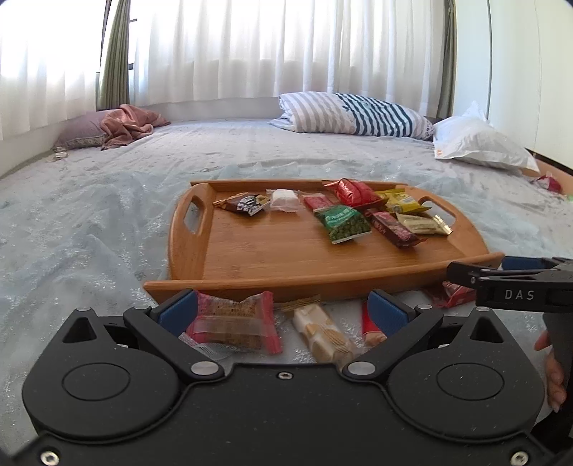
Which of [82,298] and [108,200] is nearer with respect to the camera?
[82,298]

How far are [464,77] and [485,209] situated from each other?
1538 millimetres

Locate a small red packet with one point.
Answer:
[370, 325]

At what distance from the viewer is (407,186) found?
1.471ft

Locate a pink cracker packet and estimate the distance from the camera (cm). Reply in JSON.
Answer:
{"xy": [233, 325], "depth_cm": 16.4}

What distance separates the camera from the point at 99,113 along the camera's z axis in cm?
99.3

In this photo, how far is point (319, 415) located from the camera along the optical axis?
0.045 meters

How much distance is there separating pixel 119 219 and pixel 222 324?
0.709 ft

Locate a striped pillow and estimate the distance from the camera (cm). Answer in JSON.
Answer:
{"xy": [354, 113], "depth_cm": 125.8}

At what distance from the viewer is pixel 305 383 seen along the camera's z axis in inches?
2.19

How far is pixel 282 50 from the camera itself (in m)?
1.426

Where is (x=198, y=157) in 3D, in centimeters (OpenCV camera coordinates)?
(-22.4, -17.6, 64.7)

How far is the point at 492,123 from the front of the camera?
1.148m

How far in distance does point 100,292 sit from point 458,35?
2245mm

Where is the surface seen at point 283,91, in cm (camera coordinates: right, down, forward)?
(-1.2, -85.6, 156.0)

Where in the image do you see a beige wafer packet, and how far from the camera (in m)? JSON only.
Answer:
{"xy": [321, 332], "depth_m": 0.168}

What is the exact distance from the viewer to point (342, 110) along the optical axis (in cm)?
123.6

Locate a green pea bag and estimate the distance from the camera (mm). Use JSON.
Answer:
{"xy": [345, 223], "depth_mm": 287}

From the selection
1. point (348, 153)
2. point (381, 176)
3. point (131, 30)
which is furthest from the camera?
point (131, 30)

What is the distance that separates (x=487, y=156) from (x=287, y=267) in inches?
42.31

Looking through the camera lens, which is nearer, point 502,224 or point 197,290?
point 197,290

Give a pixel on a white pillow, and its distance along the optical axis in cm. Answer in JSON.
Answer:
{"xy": [479, 143], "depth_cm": 85.1}

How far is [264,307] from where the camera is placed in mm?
181
